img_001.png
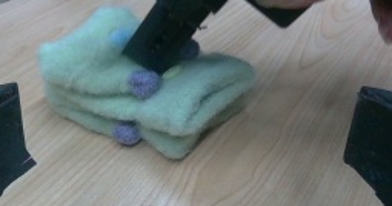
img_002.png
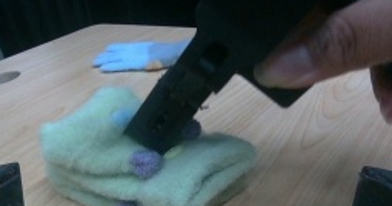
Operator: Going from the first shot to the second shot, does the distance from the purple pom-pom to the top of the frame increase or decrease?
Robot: increase
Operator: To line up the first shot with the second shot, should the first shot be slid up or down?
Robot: down
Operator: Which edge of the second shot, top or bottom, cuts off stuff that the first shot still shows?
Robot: bottom
